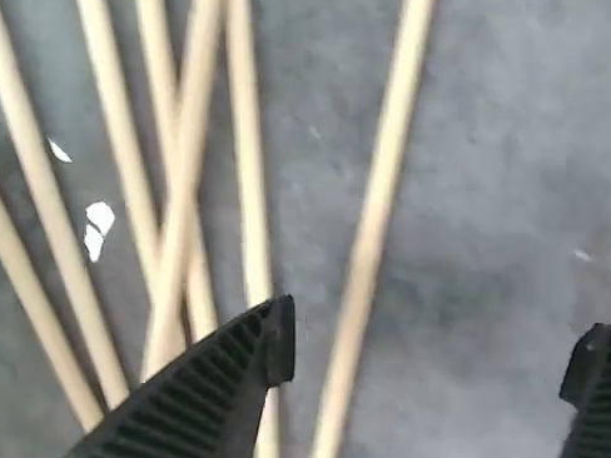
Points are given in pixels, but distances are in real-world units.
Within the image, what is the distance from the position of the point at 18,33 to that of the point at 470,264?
0.12m

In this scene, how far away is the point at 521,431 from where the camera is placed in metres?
0.15

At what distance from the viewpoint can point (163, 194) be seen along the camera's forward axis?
144 millimetres

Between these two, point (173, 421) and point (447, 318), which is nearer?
point (173, 421)

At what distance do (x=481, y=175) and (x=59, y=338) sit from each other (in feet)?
0.37

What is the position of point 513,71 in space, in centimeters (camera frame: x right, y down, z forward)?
(5.0, -3.8, 13.3)

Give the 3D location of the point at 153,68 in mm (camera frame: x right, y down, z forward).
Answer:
(-36, -38, 135)

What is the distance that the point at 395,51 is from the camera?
134mm

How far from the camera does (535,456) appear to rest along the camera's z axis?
150 mm

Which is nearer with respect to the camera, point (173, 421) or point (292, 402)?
point (173, 421)

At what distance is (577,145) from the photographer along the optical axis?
5.33 inches

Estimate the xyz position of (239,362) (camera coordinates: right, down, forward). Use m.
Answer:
(-0.012, 0.025, 0.107)

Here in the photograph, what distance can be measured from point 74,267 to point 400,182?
8.5 centimetres

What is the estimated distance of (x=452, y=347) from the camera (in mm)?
146

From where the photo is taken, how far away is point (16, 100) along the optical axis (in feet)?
0.46

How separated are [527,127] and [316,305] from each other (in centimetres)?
6.9

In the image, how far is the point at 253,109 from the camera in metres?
0.14

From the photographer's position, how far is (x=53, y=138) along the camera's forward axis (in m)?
0.14

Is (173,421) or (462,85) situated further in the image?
(462,85)

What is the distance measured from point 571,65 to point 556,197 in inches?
1.25

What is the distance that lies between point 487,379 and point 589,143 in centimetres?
6.6
